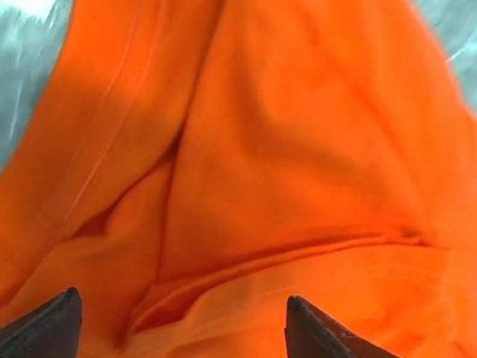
Is the orange cloth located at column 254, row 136 within a radius of 10 centimeters around the gripper fingertips? (yes/no)
yes

